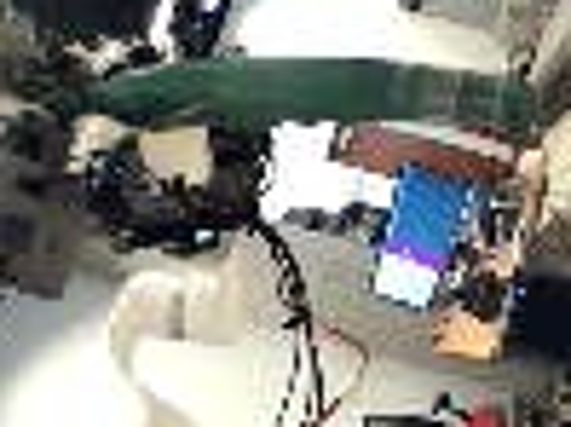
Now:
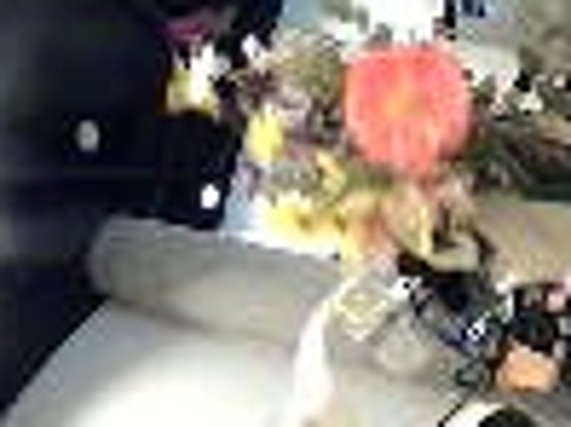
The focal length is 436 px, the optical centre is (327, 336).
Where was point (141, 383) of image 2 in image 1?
[81, 343]
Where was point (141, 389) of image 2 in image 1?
[81, 348]
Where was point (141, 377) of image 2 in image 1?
[82, 337]
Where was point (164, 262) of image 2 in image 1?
hidden
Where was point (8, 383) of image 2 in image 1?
out of view
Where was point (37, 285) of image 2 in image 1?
out of view
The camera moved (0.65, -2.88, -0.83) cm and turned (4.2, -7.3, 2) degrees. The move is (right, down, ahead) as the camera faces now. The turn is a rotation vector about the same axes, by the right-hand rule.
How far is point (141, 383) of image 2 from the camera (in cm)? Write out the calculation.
In image 1: (81, 343)
Lens distortion: too large to triangulate
Depth by eye ≈ 273.1 cm
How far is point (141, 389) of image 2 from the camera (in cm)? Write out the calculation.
In image 1: (81, 348)
Lens distortion: too large to triangulate
Depth by eye ≈ 269.4 cm
